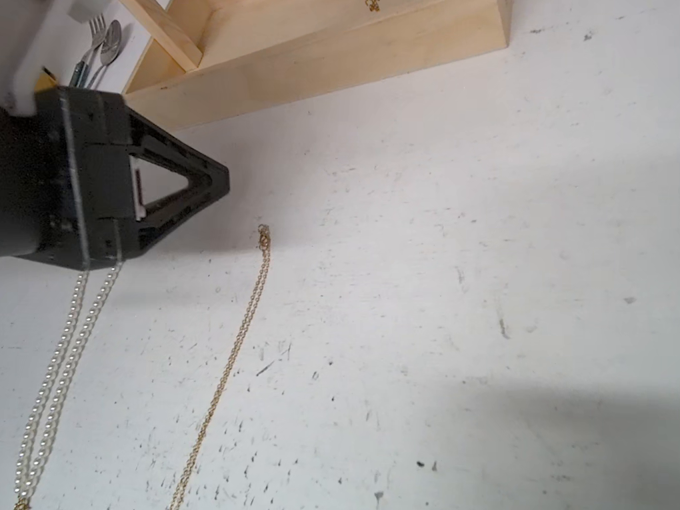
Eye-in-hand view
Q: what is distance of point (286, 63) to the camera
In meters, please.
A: 0.306
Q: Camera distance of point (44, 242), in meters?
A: 0.200
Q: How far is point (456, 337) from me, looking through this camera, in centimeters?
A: 18.9
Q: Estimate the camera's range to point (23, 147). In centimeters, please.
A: 19.0
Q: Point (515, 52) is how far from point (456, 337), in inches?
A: 6.2
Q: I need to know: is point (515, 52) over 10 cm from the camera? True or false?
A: true
